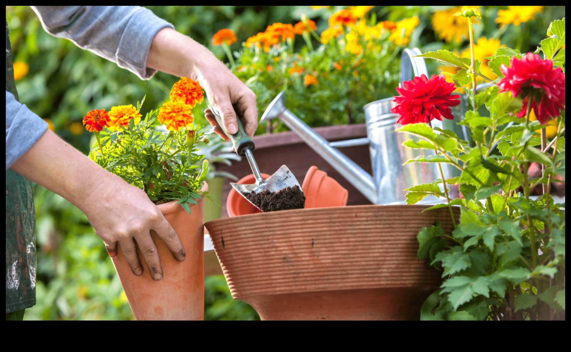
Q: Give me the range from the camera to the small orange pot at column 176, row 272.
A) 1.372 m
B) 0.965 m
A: B)
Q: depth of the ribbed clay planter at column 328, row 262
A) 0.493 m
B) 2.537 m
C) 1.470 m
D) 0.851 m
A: D)
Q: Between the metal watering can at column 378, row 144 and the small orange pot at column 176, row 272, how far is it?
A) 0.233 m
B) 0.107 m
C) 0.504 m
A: C)
